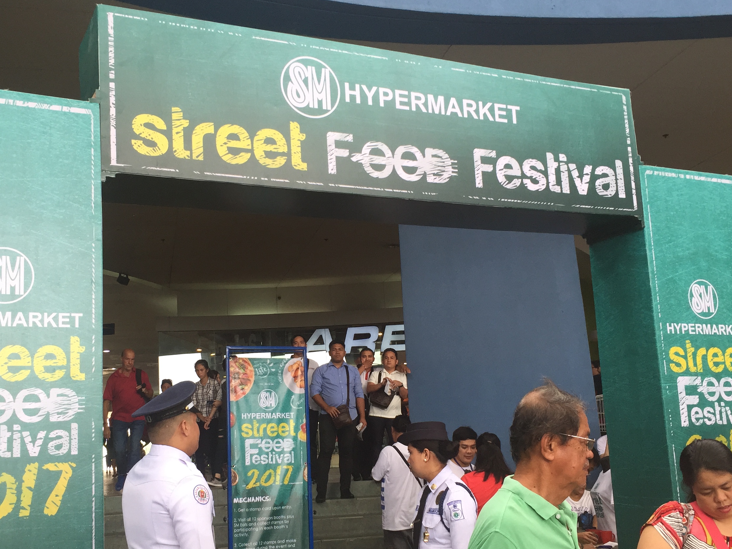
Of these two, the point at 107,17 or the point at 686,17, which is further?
the point at 686,17

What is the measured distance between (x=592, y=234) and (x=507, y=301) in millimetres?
4389

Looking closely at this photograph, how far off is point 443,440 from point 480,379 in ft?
14.9

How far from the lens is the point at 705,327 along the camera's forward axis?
14.7ft

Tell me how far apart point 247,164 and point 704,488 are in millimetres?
2068

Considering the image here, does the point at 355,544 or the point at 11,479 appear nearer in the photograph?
the point at 11,479

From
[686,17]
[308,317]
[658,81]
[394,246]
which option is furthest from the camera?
[308,317]

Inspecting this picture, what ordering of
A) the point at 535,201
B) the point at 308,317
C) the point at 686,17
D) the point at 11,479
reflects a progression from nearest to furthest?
the point at 11,479, the point at 535,201, the point at 686,17, the point at 308,317

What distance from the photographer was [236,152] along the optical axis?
336 cm

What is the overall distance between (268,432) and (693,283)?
3.24m

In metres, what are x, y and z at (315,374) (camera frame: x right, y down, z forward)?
(-0.54, 1.06, 8.74)

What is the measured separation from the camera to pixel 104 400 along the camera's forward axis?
1200cm

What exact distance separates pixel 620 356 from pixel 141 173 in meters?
2.77

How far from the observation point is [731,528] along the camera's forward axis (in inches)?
109

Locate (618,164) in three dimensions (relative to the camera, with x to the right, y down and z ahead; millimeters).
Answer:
(1302, -565, 4353)

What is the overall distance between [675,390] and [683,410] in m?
0.11

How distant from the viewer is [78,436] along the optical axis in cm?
284

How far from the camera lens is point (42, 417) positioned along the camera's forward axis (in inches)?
109

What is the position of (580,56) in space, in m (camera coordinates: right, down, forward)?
(2.03, -2.06, 8.01)

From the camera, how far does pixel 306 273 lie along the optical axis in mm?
16975

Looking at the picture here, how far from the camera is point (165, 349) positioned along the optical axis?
58.6 feet

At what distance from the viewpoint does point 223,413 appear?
29.9 ft

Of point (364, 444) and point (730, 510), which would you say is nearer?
point (730, 510)
